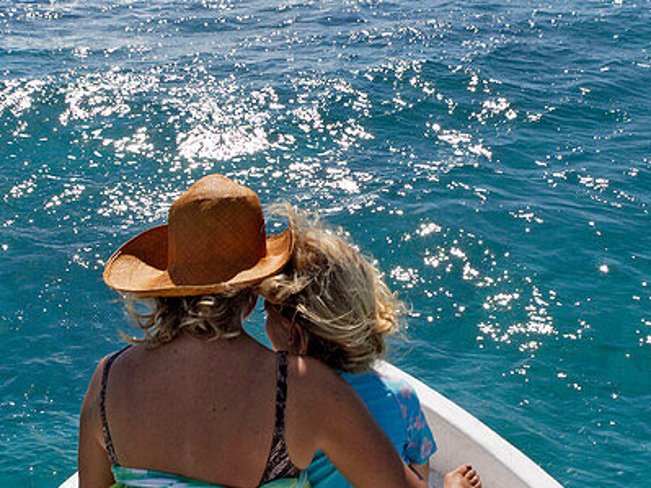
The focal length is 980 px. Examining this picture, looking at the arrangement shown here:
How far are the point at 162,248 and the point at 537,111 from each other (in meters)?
10.0

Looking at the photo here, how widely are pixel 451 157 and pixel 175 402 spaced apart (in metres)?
8.68

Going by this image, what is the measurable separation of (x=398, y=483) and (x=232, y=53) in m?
11.8

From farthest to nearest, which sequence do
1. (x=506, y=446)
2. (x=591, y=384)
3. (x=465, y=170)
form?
1. (x=465, y=170)
2. (x=591, y=384)
3. (x=506, y=446)

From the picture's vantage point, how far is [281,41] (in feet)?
48.0

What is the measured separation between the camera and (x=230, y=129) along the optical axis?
11301 mm

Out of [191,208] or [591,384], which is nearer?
[191,208]

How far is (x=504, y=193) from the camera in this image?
400 inches

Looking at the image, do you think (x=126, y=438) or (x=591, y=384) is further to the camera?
(x=591, y=384)

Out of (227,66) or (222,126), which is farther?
(227,66)

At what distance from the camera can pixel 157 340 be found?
2.61m

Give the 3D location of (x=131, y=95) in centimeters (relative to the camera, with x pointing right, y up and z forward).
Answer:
(-248, 189, 1225)

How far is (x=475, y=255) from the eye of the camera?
9.03 metres

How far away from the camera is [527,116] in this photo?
12.0m

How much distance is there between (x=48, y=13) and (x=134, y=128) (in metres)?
5.95

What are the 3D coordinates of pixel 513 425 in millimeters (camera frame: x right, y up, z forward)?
(1268, -1224, 7045)

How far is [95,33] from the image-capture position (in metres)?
15.0

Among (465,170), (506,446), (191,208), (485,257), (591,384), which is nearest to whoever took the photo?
(191,208)

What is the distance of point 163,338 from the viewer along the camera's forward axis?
2.59 m

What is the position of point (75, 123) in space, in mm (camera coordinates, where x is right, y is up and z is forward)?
(-2976, 1437, 11420)

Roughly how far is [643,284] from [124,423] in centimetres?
679

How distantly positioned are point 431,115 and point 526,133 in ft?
3.82

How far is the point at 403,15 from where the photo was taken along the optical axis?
640 inches
